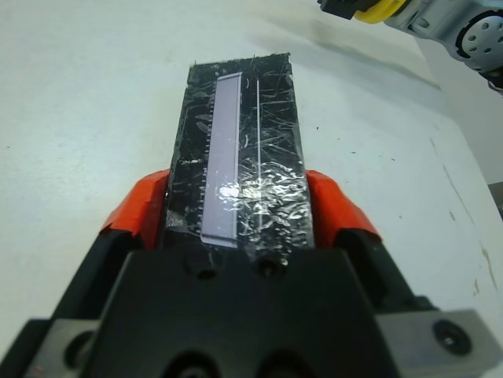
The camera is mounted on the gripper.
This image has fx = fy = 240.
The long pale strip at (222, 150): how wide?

1.4 cm or so.

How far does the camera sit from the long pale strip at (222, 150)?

I'd say 11.3 cm.

